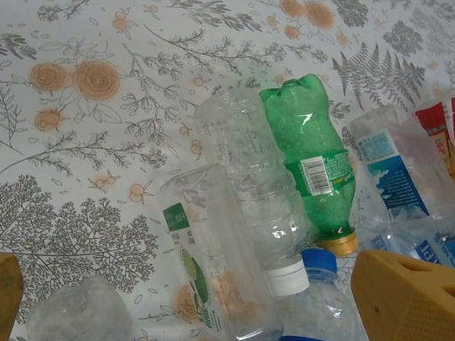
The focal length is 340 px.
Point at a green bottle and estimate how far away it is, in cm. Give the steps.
Location: (297, 107)
Endpoints: (288, 80), (349, 253)
Span in pixels = √((349 − 288)² + (253 − 80)²) = 183 px
True span ≈ 15.9 cm
Distance = focal length × true span / span in pixels = 340 × 15.9 / 183 = 29.5 cm
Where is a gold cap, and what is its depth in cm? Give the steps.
Location: (345, 246)
Endpoints: (328, 249), (357, 242)
Span in pixels = √((357 − 328)² + (249 − 242)²) = 30 px
True span ≈ 2.5 cm
Distance = focal length × true span / span in pixels = 340 × 2.5 / 30 = 28.3 cm
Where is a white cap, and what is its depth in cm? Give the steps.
Location: (288, 280)
Endpoints: (283, 266), (295, 293)
Span in pixels = √((295 − 283)² + (293 − 266)²) = 30 px
True span ≈ 2.1 cm
Distance = focal length × true span / span in pixels = 340 × 2.1 / 30 = 23.8 cm
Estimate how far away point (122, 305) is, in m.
0.24
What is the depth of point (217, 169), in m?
0.25
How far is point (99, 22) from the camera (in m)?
0.32
